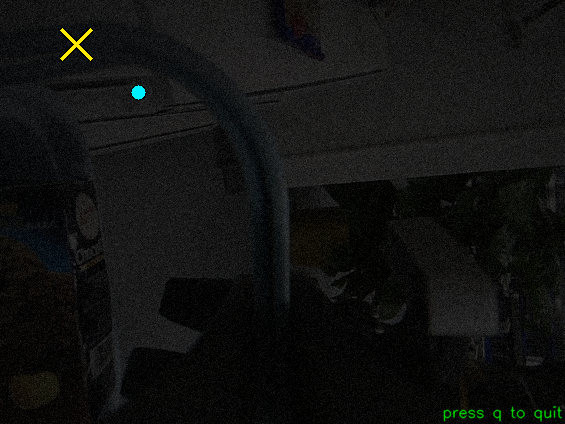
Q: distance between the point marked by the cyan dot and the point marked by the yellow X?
32.4 cm

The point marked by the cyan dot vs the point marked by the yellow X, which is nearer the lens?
the point marked by the yellow X

